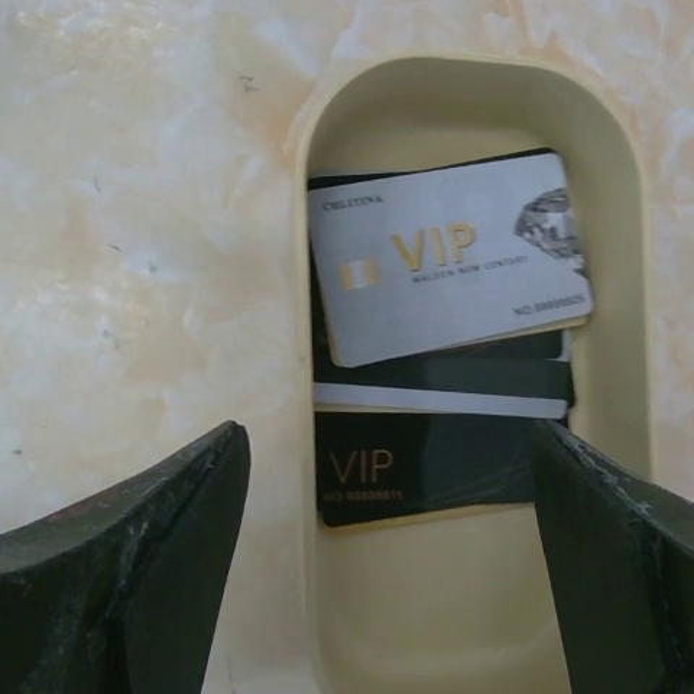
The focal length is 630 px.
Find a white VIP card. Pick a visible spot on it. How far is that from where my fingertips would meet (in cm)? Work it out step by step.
Where the fingertips would meet: at (388, 437), depth ≈ 14.9 cm
White VIP card: at (444, 245), depth ≈ 19.3 cm
Forward = object depth − fingertip depth = 19.3 − 14.9 = 4.4 cm
Right of the fingertips ≈ 1.6 cm
Down from the fingertips ≈ -5.3 cm
Distance = √(forward² + right² + down²) = √(4.4² + 1.6² + (-5.3)²) = 7.1 cm
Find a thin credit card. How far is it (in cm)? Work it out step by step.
Pixel: (402, 463)
Edges: (425, 415), (425, 512)
Apparent size = 512 − 415 = 97 px
Physical size ≈ 3.1 cm
Depth = focal length × physical size ÷ apparent size = 630 × 3.1 ÷ 97 = 20.1 cm
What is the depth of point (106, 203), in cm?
18.7
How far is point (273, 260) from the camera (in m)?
0.198
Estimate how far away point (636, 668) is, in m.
0.086
